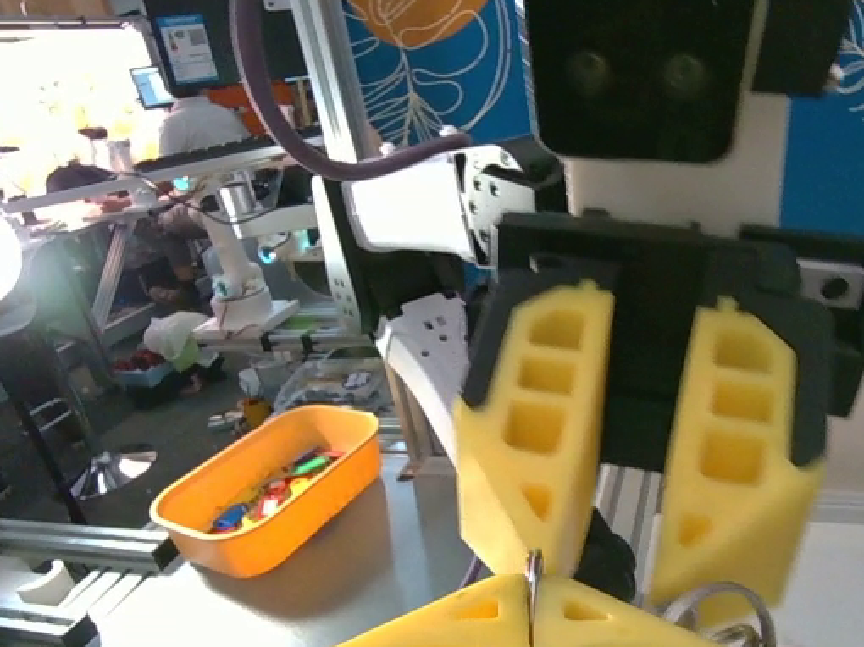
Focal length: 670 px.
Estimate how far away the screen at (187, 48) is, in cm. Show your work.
Physical size ~ 4.5 cm
Edges: (167, 54), (208, 43)
Size in pixels = sqrt((208 - 167)**2 + (54 - 43)**2) = 42 px
Depth = focal length * physical size / size in pixels = 670 * 4.5 / 42 = 71.8 cm
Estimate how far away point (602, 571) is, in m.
0.43
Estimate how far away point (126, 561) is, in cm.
71.2
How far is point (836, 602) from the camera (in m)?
0.54
